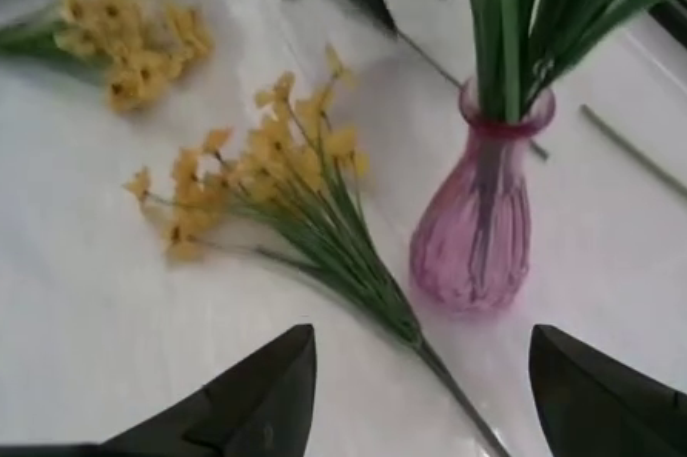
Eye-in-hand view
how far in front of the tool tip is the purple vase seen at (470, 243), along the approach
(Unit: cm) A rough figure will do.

Estimated 13 centimeters.

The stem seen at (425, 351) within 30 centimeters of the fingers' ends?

yes

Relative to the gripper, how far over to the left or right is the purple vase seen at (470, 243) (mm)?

32 millimeters right.

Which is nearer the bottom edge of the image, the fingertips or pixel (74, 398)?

Pixel (74, 398) is nearer the bottom of the image than the fingertips.

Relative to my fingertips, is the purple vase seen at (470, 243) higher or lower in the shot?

In the shot, the purple vase seen at (470, 243) appears higher than the fingertips.

